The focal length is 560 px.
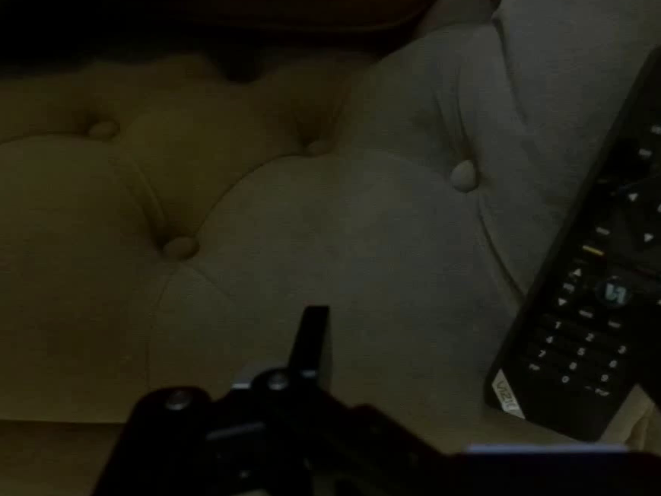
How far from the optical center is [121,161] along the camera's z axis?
37.7cm

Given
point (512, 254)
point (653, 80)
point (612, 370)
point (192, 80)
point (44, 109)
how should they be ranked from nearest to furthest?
point (653, 80), point (612, 370), point (512, 254), point (44, 109), point (192, 80)

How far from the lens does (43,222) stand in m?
0.329

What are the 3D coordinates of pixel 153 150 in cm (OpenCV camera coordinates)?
(-11.8, -6.5, 38.7)

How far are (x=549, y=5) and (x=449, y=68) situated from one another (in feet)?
0.350

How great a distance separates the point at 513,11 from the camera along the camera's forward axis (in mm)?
289

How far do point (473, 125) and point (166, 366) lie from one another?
20.4 cm

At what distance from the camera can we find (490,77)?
0.301m

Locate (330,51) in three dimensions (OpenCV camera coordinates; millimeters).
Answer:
(1, -169, 482)

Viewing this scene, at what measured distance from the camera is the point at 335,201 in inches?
12.64

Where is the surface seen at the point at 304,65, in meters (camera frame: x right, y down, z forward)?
(-0.021, -0.152, 0.470)

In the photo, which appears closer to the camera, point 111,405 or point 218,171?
point 111,405

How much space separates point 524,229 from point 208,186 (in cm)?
20.2

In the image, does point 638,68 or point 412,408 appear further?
point 412,408

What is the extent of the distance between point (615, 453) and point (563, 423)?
0.564 feet

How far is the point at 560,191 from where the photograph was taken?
0.782 feet

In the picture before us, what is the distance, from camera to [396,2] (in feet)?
1.443

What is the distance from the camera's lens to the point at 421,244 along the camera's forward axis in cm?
28.5

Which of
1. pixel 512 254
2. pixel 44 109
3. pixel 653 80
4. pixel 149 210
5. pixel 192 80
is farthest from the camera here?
pixel 192 80

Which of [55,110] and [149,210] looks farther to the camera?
[55,110]

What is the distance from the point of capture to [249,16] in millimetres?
459

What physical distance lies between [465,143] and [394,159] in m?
0.044
